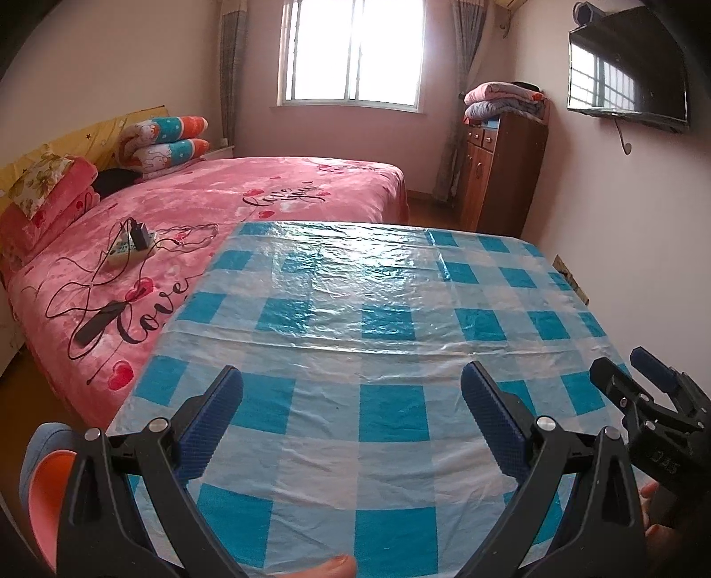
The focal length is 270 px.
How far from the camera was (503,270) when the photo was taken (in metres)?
0.399

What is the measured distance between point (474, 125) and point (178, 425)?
221.7 cm

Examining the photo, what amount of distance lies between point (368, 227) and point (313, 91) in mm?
2601

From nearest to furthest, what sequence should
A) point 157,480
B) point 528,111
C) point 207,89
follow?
point 157,480
point 528,111
point 207,89

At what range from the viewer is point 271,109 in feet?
7.408

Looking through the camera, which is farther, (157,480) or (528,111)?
(528,111)

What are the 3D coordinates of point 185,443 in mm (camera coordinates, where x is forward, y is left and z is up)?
(60, 49, -45)

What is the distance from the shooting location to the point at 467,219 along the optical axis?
169.2 cm

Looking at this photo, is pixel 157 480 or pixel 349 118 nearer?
pixel 157 480

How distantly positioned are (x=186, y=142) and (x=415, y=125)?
6.420 ft

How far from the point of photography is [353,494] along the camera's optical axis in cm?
15.1

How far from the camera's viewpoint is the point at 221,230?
0.687 metres

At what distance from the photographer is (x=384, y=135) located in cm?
223.9

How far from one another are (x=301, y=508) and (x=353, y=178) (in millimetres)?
1200

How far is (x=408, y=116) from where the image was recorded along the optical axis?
6.873 ft

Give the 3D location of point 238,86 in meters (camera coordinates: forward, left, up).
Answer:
(2.116, 1.203, 2.171)

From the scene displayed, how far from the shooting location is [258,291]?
327 millimetres

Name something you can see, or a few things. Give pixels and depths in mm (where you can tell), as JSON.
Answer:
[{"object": "pink bed", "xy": [249, 209], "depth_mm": 791}, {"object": "dark remote-like bar", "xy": [98, 325]}, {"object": "blue-and-white checked plastic cloth", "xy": [356, 285], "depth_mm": 348}, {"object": "TV", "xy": [631, 80]}, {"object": "wooden cabinet", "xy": [502, 169], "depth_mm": 1241}]
